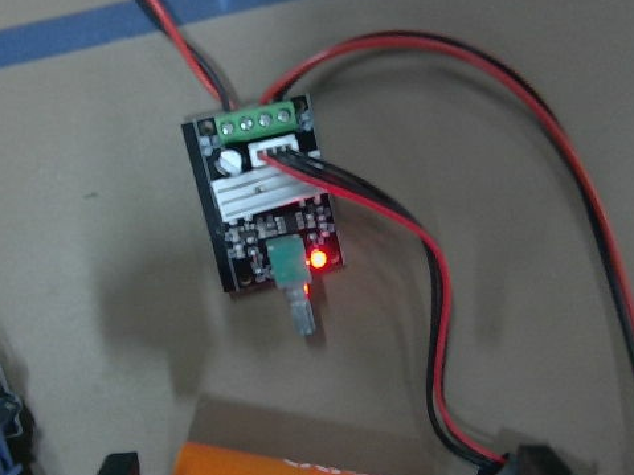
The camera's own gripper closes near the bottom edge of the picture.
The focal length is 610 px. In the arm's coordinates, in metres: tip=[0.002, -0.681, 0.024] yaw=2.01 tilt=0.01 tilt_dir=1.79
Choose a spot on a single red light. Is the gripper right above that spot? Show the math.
Single red light: at (314, 261)
Where the gripper would land: (315, 422)
Offset right in the image ≈ -0.001 m
Offset up in the image ≈ 0.050 m
Image right, in the arm's axes = (cos(yaw), sin(yaw)) = (cos(2.01), sin(2.01)) = (-0.425, 0.905)
Image up, in the arm's axes = (-sin(yaw), cos(yaw)) = (-0.905, -0.425)
Move = offset right · image right + offset up · image up = -0.001 · (-0.425, 0.905) + 0.050 · (-0.905, -0.425) = (-0.045, -0.022) m
New position = tip + move = (0.002, -0.681) + (-0.045, -0.022) = (-0.043, -0.703) m
Length of the move = √((-0.045)² + (-0.022)²) = 0.050 m
Lined up (within 0.02 m)? 0.050 ≥ 0.02, so no
